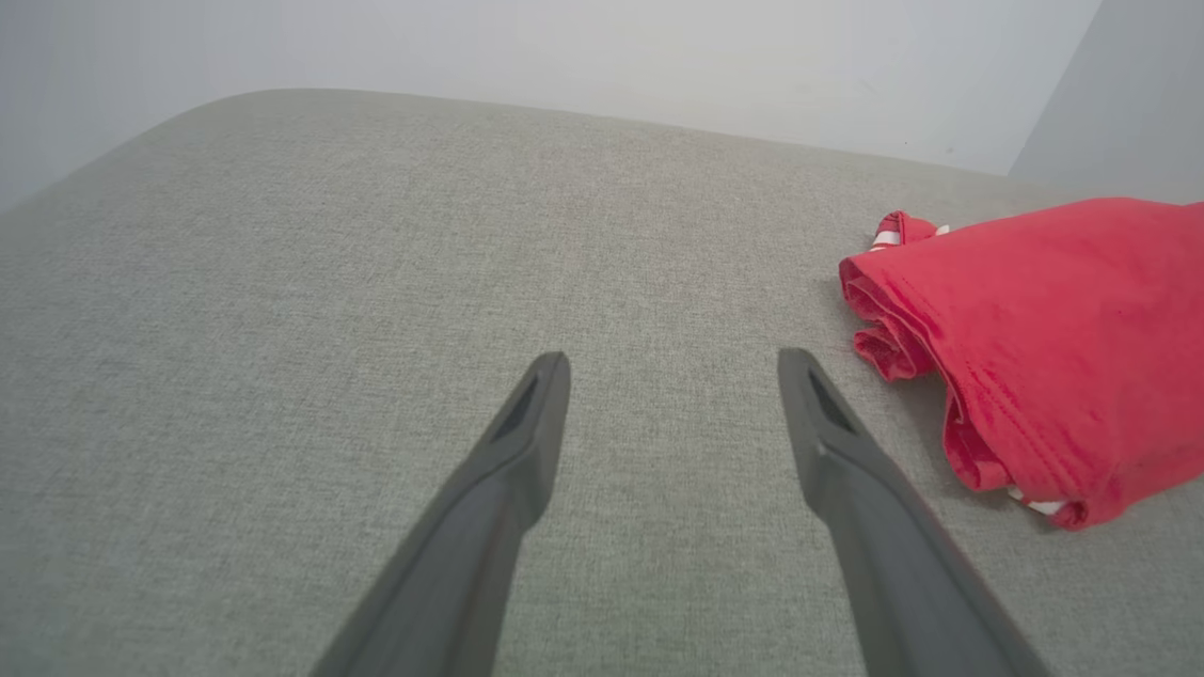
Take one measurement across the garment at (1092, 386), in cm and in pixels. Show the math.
Actual size: about 13.7 cm
Endpoints: (1022, 215), (1139, 499)
Size in pixels = sqrt((1139 - 1022)^2 + (499 - 215)^2) = 307 px
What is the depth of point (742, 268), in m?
0.290
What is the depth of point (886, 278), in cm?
24.0
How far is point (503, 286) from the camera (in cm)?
25.9
